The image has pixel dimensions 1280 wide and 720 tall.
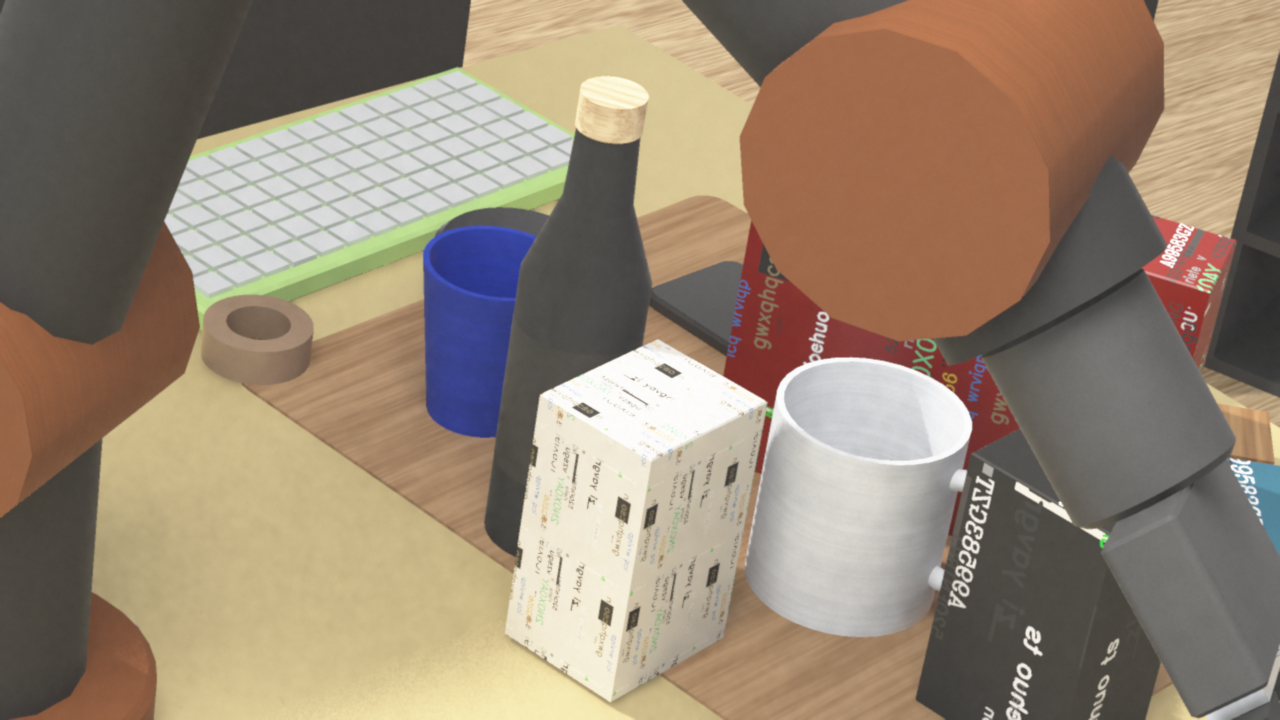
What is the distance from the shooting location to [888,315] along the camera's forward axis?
1135 mm

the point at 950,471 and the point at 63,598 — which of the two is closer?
the point at 63,598

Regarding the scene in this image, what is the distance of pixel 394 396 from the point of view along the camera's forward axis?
1.708 meters

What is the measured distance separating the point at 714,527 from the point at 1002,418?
0.183 m

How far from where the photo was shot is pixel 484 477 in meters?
1.658

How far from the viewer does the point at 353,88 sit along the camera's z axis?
7.188ft

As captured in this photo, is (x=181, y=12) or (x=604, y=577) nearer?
(x=181, y=12)

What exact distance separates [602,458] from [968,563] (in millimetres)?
168

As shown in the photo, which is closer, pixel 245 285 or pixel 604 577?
pixel 604 577

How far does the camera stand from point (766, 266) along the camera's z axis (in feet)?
5.381

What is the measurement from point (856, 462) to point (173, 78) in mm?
430

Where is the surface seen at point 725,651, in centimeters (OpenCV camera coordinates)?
(3.9, 13.1, 156.4)

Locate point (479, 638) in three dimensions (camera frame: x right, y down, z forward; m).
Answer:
(-0.072, 0.124, 1.550)

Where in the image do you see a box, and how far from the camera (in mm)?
(633, 517), 1471 mm

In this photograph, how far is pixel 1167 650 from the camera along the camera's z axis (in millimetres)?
1111

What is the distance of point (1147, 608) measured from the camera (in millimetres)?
1110

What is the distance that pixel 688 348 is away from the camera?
5.864 feet

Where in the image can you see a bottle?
(574, 287)

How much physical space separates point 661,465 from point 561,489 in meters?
0.056
